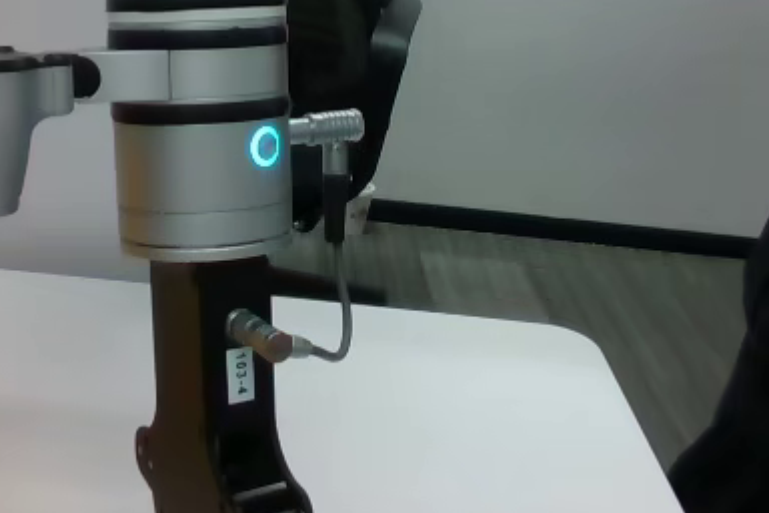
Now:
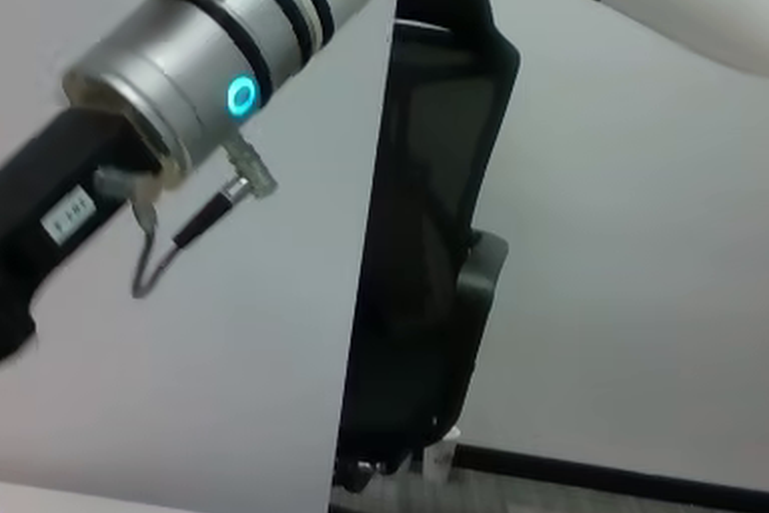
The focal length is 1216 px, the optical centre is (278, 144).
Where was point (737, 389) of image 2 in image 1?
[640, 134]
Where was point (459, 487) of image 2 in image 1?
[374, 239]
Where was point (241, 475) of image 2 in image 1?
hidden
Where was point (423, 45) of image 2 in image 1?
out of view
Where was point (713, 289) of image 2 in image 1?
[621, 39]
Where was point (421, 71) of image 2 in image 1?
out of view
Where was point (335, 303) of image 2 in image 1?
hidden
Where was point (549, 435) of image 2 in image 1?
[461, 187]
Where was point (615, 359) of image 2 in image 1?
[525, 111]
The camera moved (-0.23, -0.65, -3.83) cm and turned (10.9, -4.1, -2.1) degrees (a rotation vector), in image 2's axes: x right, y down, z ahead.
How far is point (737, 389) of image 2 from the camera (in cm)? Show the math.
Match in image 1: (640, 134)
Lens distortion: small
With the camera's turn undone = (640, 134) rotated by (-10.9, 4.1, 2.1) degrees = (741, 386)
Parallax in x = 741 - 737 = 4 px, too small to triangulate
Depth ≈ 282.7 cm
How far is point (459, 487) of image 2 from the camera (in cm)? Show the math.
Match in image 1: (374, 239)
Lens distortion: small
With the camera's turn undone = (374, 239) rotated by (-10.9, 4.1, 2.1) degrees = (459, 485)
Parallax in y = 485 - 487 = -2 px, too small to triangulate
Depth ≈ 287.3 cm
